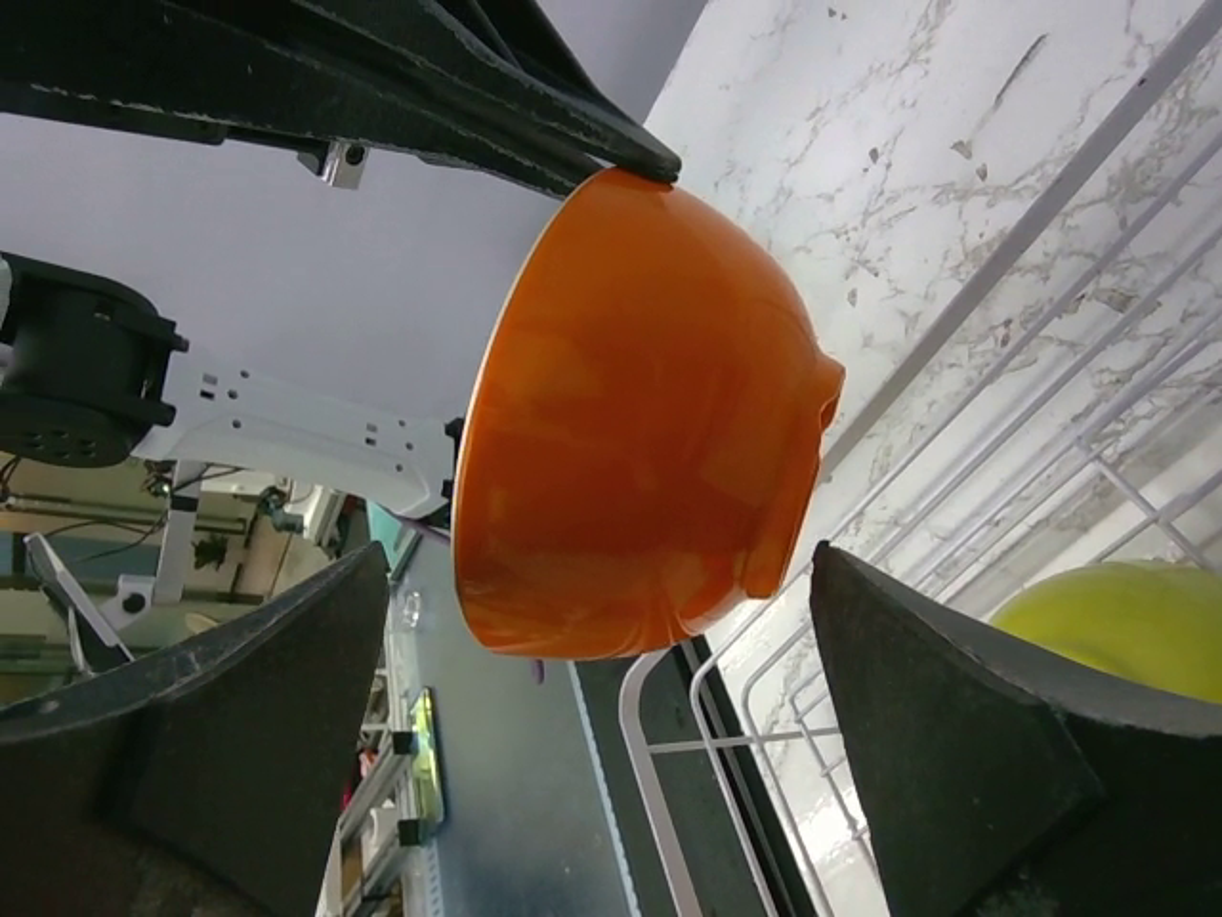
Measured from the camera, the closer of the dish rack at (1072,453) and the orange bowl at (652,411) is the orange bowl.
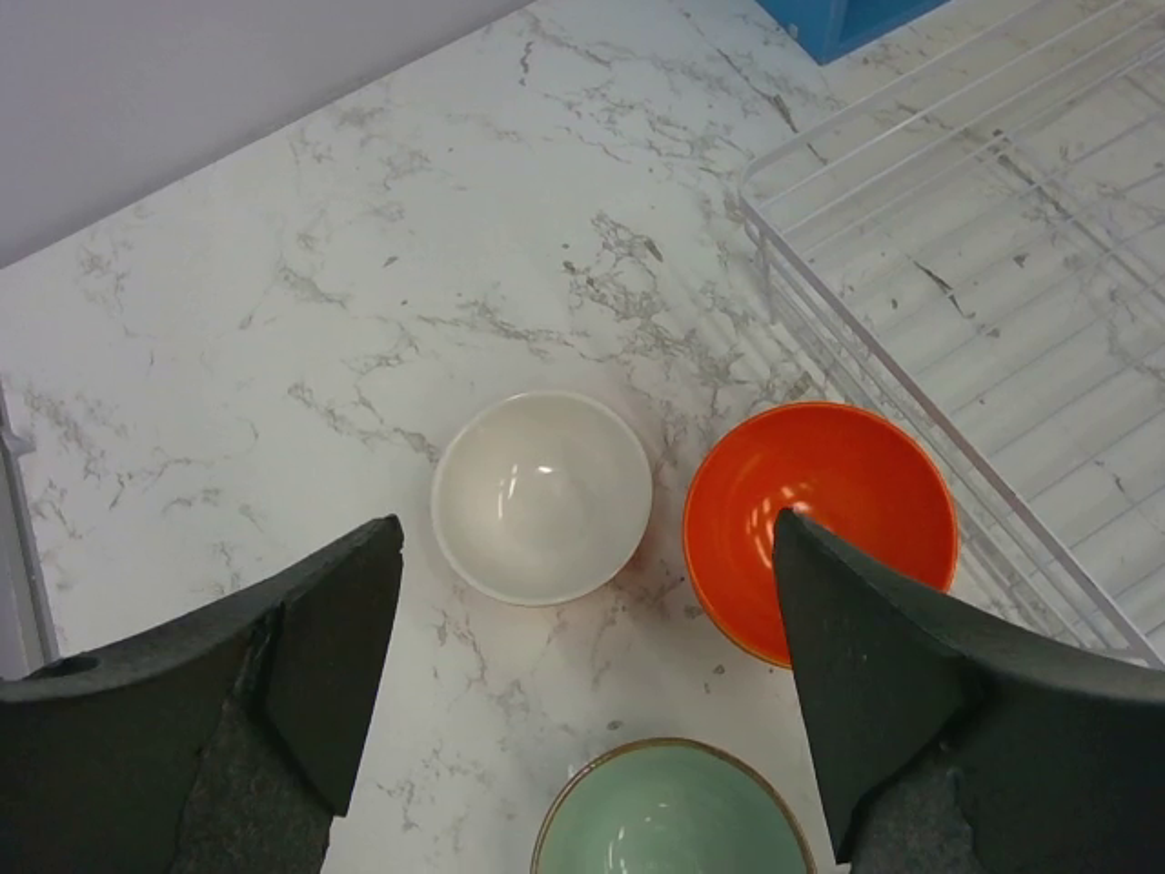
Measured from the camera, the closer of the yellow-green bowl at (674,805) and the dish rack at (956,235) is the yellow-green bowl.
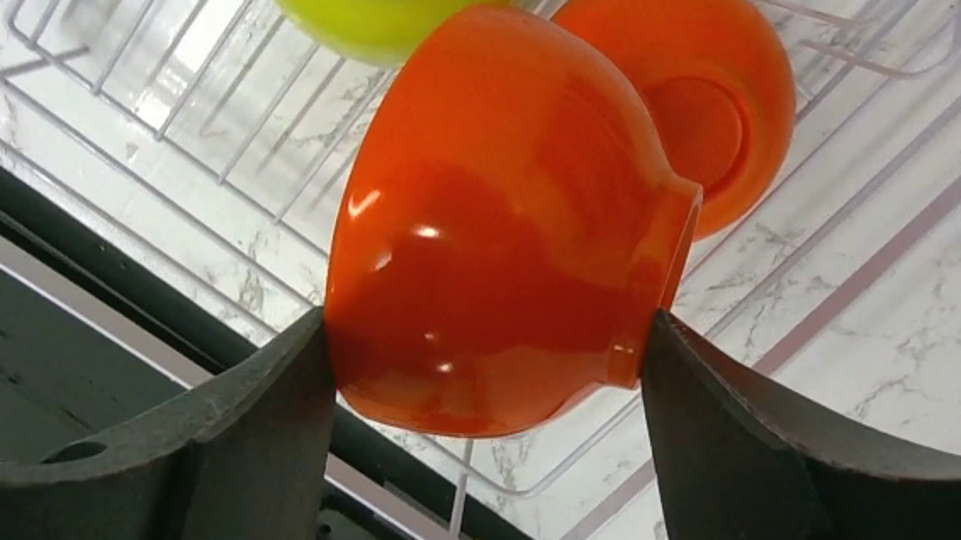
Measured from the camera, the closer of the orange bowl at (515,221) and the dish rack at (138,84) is the orange bowl.
